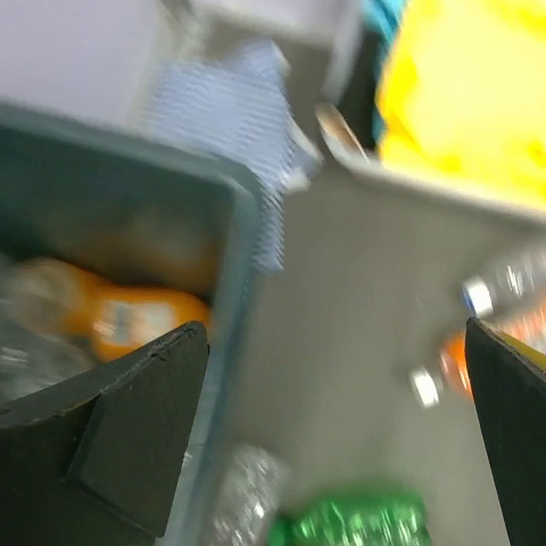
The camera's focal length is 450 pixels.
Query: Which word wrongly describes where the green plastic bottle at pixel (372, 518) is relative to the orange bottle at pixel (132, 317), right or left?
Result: left
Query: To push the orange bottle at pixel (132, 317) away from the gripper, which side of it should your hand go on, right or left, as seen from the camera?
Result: right
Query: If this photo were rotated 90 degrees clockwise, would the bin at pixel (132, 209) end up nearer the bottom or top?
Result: top
